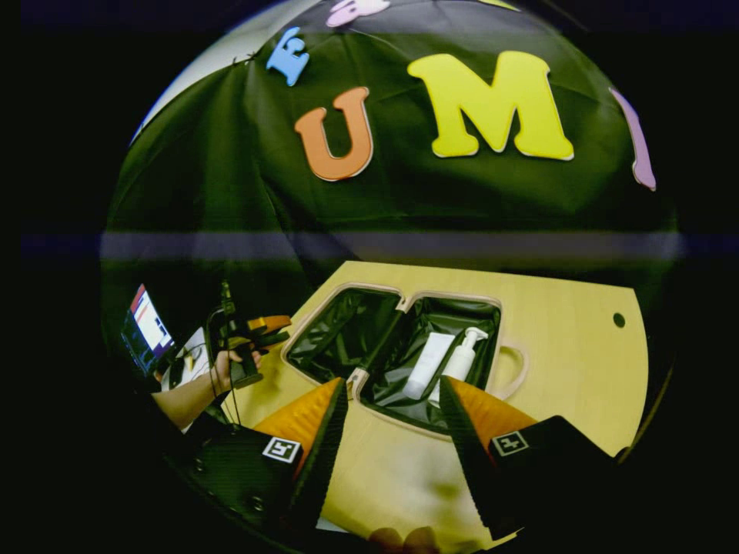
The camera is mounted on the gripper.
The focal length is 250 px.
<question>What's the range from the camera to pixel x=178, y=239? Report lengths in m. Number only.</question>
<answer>0.805</answer>
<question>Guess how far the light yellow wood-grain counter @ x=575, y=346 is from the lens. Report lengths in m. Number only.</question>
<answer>0.395</answer>
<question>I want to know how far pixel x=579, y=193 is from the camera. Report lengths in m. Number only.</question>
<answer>0.465</answer>
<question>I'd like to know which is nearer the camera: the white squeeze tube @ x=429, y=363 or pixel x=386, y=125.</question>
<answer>white squeeze tube @ x=429, y=363</answer>
